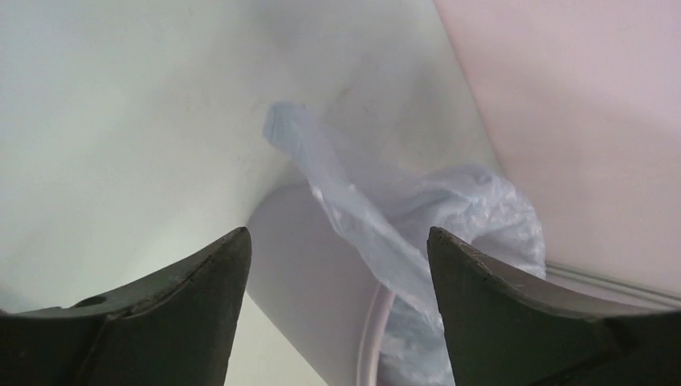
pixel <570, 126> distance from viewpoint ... 63.1cm
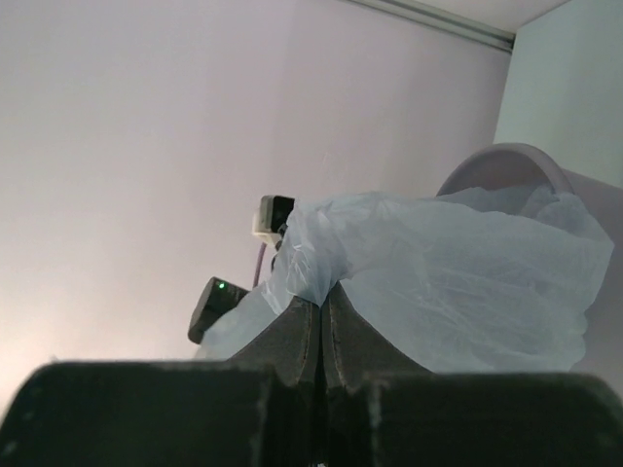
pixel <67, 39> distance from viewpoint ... 72.8cm
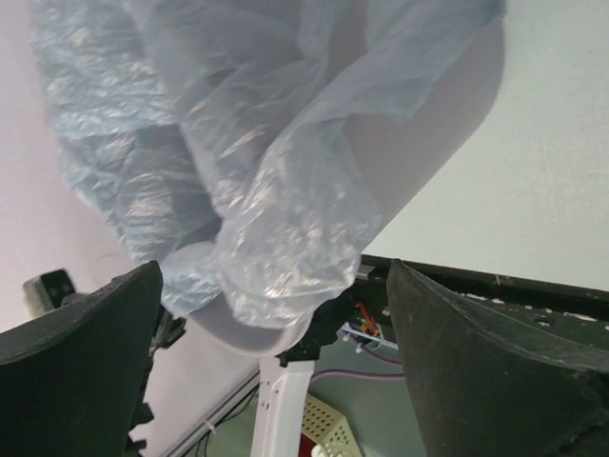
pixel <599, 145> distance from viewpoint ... 31.8cm
